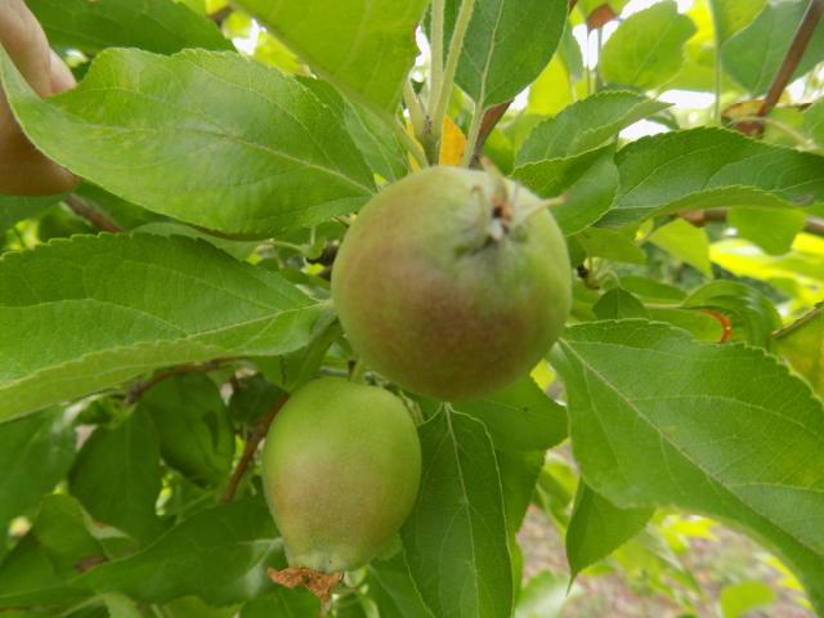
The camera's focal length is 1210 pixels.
A ruler laid along the dried calyx remnant located at 308,581 would read about 1.3 cm.
From the lens, the large green apple located at 453,283 is about 17.8 cm away.
A grasp on the large green apple located at 453,283 requires a jaw opening of about 3.5 cm.
